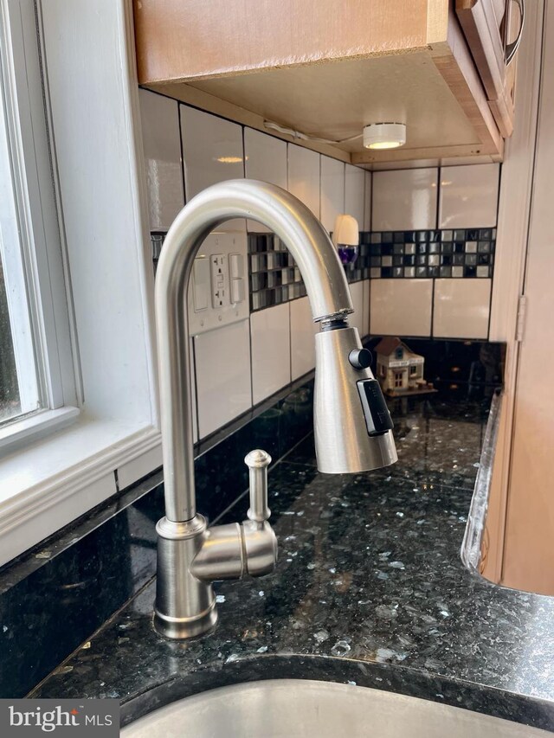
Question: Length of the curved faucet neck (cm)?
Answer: 27.2cm.

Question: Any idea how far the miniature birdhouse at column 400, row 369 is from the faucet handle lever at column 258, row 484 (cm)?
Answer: 81.9cm.

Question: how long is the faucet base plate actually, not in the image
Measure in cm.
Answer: 5.6cm.

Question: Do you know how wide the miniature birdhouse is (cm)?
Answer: 8.7cm.

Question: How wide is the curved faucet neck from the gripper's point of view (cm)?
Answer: 15.1cm.

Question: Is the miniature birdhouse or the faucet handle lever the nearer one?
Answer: The faucet handle lever.

